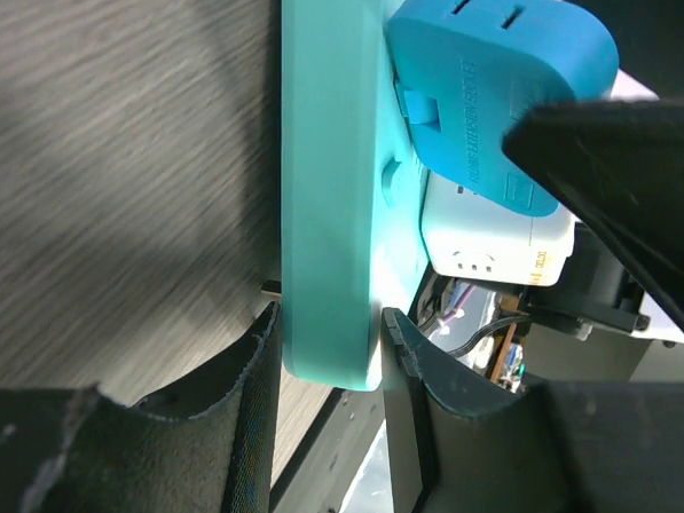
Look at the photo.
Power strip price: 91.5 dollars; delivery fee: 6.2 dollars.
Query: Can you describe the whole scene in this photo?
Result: Two dark gripper fingers hold the end of a long teal object above a grey, wood-grained surface. On the right, a blue plug-like adapter and a white device are attached to the teal object. Behind them are black parts, a cable and some clutter.
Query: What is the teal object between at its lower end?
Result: The two dark gripper fingers.
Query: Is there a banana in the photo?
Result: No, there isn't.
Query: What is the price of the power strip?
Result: 91.5 dollars
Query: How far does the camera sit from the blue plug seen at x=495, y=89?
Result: 0.115 m
